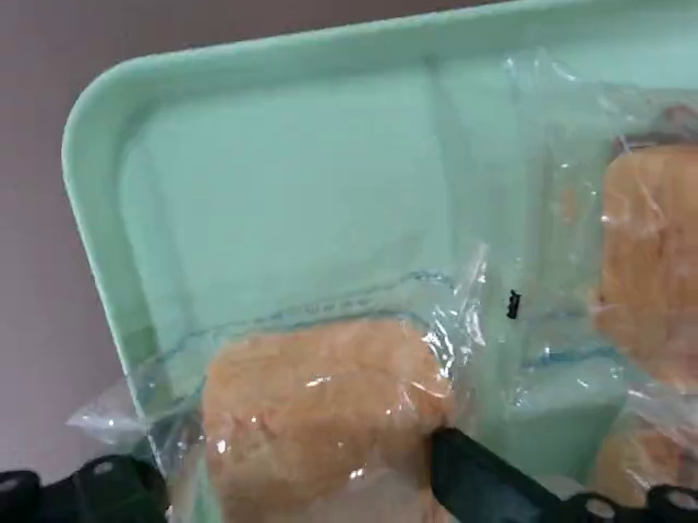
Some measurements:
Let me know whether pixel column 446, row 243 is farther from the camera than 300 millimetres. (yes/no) no
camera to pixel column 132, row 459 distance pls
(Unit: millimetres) 105 millimetres
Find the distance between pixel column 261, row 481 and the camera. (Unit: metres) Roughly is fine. 0.12 metres
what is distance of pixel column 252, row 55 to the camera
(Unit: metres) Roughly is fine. 0.13 metres
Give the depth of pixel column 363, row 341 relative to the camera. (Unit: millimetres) 138 millimetres
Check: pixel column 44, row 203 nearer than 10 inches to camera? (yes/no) yes
